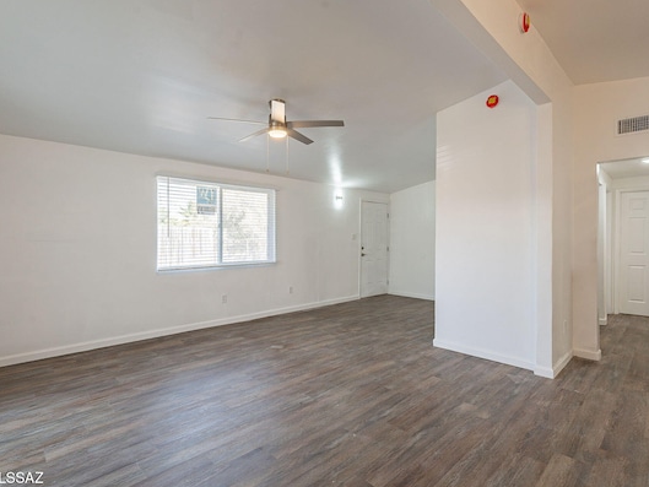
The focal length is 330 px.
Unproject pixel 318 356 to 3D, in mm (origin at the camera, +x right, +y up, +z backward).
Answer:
(-69, -1271, -3721)

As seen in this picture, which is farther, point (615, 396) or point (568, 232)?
point (568, 232)

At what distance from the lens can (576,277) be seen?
3615 mm

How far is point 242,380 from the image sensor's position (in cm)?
310

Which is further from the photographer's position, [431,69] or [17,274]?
[17,274]

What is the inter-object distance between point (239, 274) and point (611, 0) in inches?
197

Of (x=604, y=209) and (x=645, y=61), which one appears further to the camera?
(x=604, y=209)

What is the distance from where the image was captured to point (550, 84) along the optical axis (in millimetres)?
2963

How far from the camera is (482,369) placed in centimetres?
332

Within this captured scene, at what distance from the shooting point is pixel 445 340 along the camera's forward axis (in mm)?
3954

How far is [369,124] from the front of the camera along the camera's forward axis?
13.2 ft

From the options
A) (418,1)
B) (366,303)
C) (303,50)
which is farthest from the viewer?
(366,303)

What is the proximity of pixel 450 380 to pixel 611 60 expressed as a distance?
10.8 feet

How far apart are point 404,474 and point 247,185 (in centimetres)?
445

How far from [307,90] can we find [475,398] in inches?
123

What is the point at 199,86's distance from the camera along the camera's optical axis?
2.93 m

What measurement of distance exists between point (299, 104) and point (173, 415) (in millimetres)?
2997

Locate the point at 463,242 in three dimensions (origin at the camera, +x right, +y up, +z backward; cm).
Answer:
(161, 1, -380)

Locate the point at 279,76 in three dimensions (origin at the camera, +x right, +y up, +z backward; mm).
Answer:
(-398, 1463, -2872)

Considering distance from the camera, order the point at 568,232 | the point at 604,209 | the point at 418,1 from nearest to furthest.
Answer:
the point at 418,1 < the point at 568,232 < the point at 604,209

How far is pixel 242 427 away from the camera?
2335 mm

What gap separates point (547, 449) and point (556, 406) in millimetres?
674

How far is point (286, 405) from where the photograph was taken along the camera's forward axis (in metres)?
2.64
